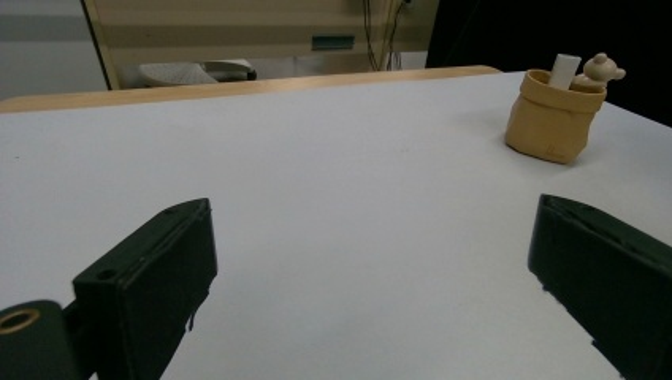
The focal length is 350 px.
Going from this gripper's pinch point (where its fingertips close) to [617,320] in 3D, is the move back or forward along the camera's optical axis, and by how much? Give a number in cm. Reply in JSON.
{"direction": "back", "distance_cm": 4.5}

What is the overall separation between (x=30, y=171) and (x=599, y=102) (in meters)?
0.50

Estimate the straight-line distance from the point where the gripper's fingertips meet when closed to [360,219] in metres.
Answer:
0.15

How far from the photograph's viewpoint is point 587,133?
0.35m

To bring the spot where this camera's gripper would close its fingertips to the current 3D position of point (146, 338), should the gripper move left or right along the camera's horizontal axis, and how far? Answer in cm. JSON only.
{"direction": "left", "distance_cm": 4.4}

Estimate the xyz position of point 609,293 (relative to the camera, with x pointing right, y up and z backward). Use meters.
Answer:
(0.056, -0.021, -0.070)

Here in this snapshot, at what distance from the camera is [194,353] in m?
0.17

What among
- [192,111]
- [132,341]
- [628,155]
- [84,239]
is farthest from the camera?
[628,155]

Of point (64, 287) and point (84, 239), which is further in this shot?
point (84, 239)

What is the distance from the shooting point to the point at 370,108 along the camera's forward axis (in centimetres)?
43.0

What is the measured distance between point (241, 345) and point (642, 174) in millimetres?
433

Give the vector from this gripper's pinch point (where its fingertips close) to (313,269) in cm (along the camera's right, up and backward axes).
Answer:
(-2.4, -4.3, -10.6)

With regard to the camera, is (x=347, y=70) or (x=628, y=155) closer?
(x=628, y=155)

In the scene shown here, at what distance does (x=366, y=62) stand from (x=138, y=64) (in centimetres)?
96.0

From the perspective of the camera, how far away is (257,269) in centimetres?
21.5

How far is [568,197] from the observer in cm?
31.8

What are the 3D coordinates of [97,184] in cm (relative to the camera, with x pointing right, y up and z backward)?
(-18.4, 0.4, -26.3)

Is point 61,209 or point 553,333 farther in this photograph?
point 61,209

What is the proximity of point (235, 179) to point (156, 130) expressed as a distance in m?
0.12

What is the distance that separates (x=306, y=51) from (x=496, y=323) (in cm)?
149.2

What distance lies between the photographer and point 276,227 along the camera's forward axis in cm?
24.7

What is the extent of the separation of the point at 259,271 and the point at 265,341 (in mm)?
47

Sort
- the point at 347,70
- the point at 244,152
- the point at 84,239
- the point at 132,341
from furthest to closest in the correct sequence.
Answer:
1. the point at 347,70
2. the point at 244,152
3. the point at 84,239
4. the point at 132,341

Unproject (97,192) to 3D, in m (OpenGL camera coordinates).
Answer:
(-0.180, -0.002, -0.257)

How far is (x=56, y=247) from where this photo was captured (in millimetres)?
212

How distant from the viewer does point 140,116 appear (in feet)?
1.16

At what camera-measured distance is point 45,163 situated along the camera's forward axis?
277mm
